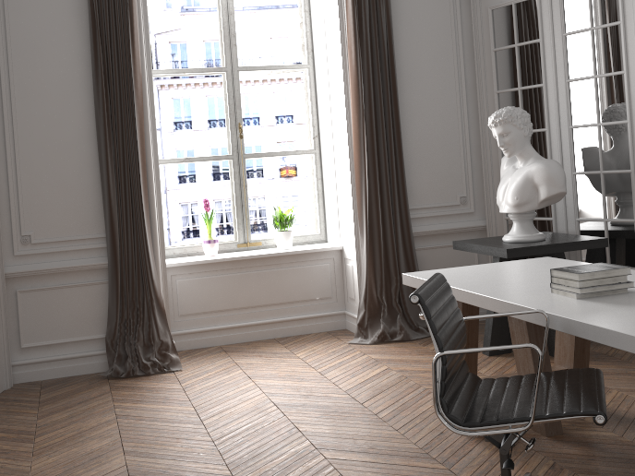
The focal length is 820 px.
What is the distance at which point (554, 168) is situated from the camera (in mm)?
5318

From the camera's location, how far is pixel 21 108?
5638mm

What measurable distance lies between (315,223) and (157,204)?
5.59 feet

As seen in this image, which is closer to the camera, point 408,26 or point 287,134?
point 408,26

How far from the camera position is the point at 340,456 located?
390 cm

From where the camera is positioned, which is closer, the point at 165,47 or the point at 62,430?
the point at 62,430

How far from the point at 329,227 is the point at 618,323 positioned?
4.28 metres

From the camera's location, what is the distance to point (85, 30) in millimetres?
5725

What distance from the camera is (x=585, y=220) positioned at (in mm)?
5844

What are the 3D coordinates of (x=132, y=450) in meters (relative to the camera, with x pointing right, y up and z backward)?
(-0.93, -1.06, -4.18)

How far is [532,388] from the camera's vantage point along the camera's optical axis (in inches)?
114

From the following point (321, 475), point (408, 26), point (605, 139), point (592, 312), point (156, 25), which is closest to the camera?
point (592, 312)

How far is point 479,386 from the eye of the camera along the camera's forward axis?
3.07m

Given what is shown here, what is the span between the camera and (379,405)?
4.65m

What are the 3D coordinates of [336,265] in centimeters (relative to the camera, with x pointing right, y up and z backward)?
(15, -22, -677)

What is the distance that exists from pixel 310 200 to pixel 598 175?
4.63m

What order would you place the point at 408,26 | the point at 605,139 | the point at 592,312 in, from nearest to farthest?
the point at 592,312 < the point at 605,139 < the point at 408,26

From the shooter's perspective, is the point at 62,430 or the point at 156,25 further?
the point at 156,25

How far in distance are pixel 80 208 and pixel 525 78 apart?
136 inches

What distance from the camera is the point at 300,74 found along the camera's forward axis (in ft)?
31.9

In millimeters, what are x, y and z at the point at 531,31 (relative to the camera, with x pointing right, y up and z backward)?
(1604, 1548, -6056)

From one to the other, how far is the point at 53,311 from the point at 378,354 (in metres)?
2.32

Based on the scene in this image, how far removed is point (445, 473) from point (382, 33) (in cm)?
370
